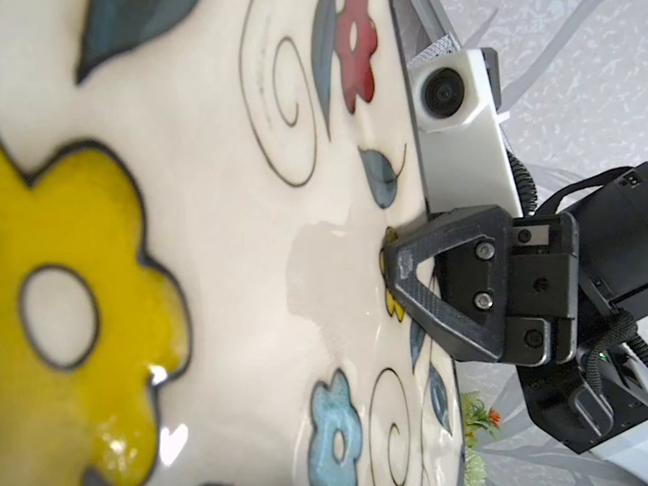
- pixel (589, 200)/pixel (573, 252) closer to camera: Pixel (573, 252).
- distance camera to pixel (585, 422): 29.2 cm.
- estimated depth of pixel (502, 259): 21.8 cm.
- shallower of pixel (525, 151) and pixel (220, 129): Pixel (220, 129).
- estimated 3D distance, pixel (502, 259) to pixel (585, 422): 14.4 cm.
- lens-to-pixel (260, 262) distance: 8.1 cm.
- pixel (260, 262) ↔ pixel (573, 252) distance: 18.4 cm.
